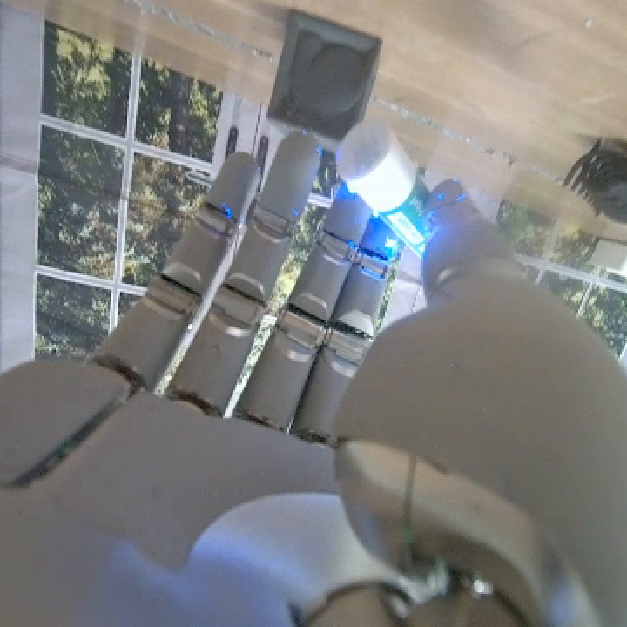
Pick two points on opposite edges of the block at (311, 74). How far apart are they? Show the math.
Real size ~ 5.4 cm
Edges: (279, 64), (370, 93)
Size in pixels = sqrt((370 - 279)**2 + (93 - 64)**2) = 96 px
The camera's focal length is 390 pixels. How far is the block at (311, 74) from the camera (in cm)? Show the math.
Distance from the camera = focal length * real size / size in pixels = 390 * 5.4 / 96 = 21.9 cm
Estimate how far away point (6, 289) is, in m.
0.59
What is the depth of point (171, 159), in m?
0.56
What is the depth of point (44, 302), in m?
0.61
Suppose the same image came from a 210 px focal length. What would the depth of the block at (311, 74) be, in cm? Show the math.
Distance from the camera = focal length * real size / size in pixels = 210 * 5.4 / 96 = 11.8 cm
